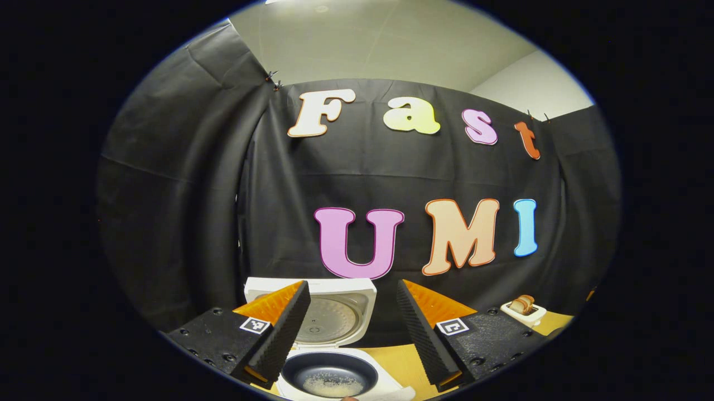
Measure point column 217, row 233 to point column 390, row 317, straight line. Answer in cm. Tell me briefly.
Answer:
Close to 68.3 centimetres.
If I'm looking through this camera, how far away is point column 397, row 167, in cm? Answer in a sentence.
Answer:
I'd estimate 57.6 centimetres.
How far is point column 396, row 124 from point column 397, row 167, in cm? Tell me briefly.
Answer:
Approximately 20.6 centimetres.
Checking: how far is point column 495, row 279 from point column 357, row 264, in cm? Answer in a sentence.
Answer:
My estimate is 60.3 centimetres.
Tell me if point column 343, row 210 is beyond 30 centimetres from the camera. Answer yes or no.
Answer:
yes
Tell me the distance from the camera to point column 396, row 124. Answer in cm. Tell me briefly.
Answer:
Around 60.2 centimetres.
